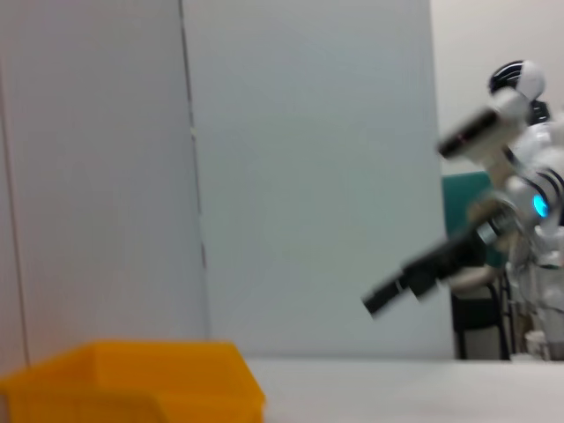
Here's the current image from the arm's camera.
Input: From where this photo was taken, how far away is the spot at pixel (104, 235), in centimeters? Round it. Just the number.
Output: 67
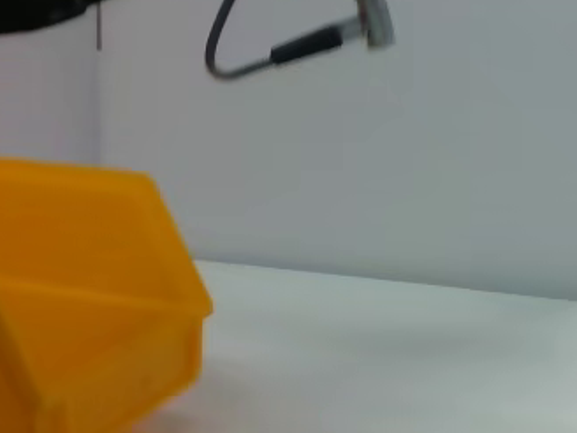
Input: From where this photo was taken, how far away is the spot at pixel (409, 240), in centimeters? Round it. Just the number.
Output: 81
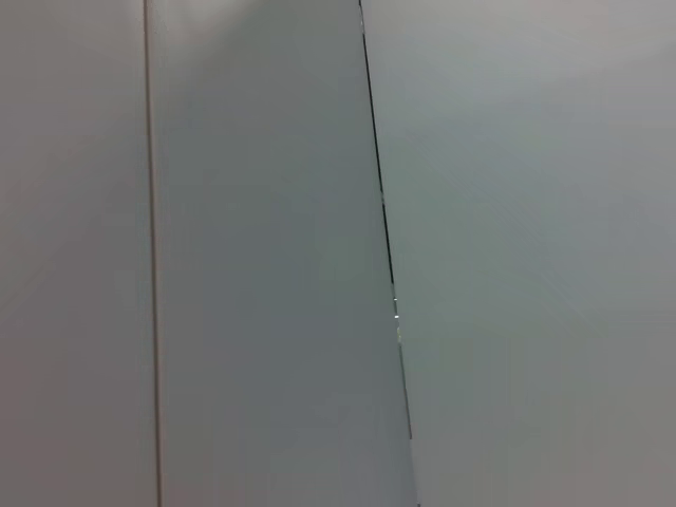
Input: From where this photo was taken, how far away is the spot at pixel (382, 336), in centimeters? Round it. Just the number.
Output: 80
